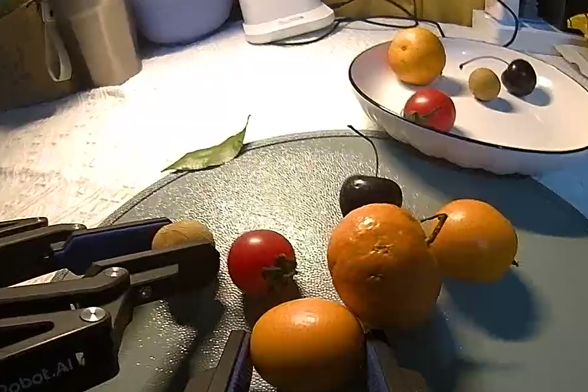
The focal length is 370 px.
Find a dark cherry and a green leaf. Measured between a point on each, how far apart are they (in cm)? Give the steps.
Dark cherry: at (362, 190), depth ≈ 15.8 cm
Green leaf: at (208, 157), depth ≈ 22.4 cm
Offset in the image plane ≈ 9.1 cm
Depth offset = 22.4 - 15.8 = 6.6 cm
Total distance = √(offset in the image plane² + depth offset²) = √(9.1² + 6.6²) = 11.2 cm
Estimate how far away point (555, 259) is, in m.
0.15
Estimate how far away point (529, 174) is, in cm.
16.7
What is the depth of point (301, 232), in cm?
17.6
